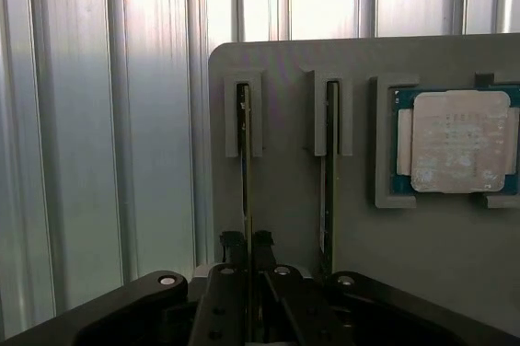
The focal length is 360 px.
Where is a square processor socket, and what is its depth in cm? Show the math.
Pixel: (461, 138)
Endpoints: (463, 90), (463, 192)
Apparent span = 192 - 90 = 102 px
Actual span ~ 4.2 cm
Depth = focal length * actual span / apparent span = 360 * 4.2 / 102 = 14.8 cm
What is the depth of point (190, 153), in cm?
18.2
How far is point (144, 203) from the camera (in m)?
0.187
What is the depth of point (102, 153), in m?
0.186
